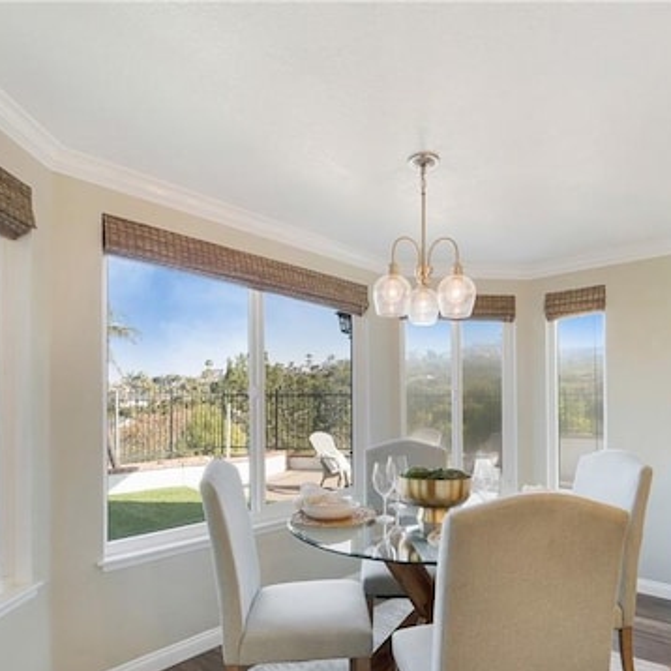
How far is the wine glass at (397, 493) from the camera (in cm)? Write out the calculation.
Edge pixels: (401, 455), (397, 522)
Real size ≈ 30.5 cm
Size in pixels = √((401 − 397)² + (522 − 455)²) = 67 px
Focal length ≈ 480 px
Depth = focal length × real size / size in pixels = 480 × 30.5 / 67 = 218.5 cm
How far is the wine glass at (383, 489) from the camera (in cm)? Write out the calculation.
Edge pixels: (388, 456), (383, 517)
Real size ≈ 27.9 cm
Size in pixels = √((388 − 383)² + (517 − 456)²) = 61 px
Depth = focal length × real size / size in pixels = 480 × 27.9 / 61 = 219.5 cm
